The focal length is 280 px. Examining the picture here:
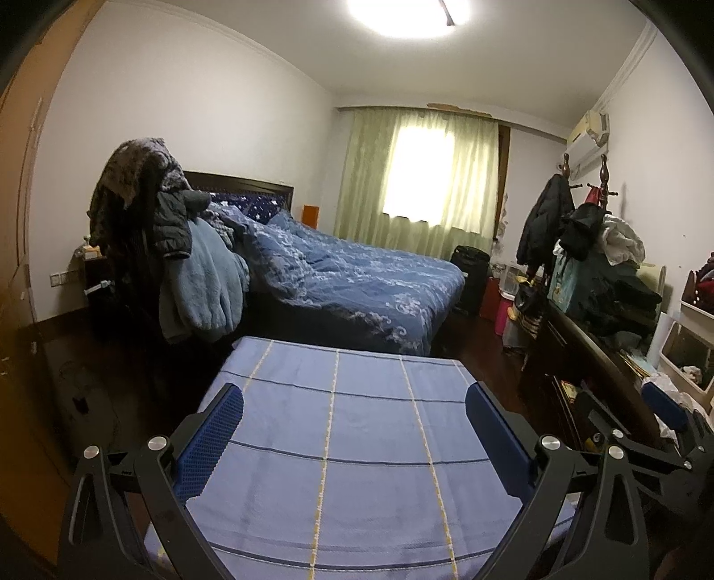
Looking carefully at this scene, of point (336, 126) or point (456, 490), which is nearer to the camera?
point (456, 490)

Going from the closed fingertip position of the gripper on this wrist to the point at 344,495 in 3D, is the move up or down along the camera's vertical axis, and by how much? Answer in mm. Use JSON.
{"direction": "down", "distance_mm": 201}

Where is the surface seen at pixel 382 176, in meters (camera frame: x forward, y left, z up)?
(3.271, -0.403, 1.703)

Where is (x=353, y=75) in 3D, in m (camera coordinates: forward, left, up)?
(2.388, -0.017, 2.754)

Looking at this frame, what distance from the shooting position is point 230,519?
0.21 metres

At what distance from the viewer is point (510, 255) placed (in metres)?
2.84

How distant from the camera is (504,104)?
2.12 meters

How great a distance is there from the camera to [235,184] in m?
2.24

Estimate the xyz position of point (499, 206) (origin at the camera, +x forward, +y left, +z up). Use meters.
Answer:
(2.763, -1.764, 1.200)

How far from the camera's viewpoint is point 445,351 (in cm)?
195.3

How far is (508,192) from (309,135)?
2581mm

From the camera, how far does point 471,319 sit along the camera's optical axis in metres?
2.82

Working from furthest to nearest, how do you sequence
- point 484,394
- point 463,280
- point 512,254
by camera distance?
point 512,254 → point 463,280 → point 484,394

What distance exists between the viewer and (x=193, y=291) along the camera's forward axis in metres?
0.66

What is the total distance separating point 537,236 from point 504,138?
6.726 feet

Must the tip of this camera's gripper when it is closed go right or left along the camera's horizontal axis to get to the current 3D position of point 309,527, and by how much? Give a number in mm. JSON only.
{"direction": "left", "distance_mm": 47}

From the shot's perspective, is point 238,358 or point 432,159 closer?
point 238,358

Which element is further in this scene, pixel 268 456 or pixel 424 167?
pixel 424 167

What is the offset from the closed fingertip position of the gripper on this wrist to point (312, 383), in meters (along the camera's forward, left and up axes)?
(0.379, 0.075, -0.113)

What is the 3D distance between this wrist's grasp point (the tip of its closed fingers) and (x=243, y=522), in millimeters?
251

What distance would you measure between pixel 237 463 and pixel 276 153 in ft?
10.14

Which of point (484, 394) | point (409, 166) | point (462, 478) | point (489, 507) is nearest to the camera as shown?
point (484, 394)

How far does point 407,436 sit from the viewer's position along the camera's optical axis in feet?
1.33

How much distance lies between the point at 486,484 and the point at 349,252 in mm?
1779

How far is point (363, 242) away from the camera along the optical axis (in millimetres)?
3597

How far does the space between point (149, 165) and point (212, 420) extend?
73.0cm

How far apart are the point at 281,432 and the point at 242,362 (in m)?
0.21
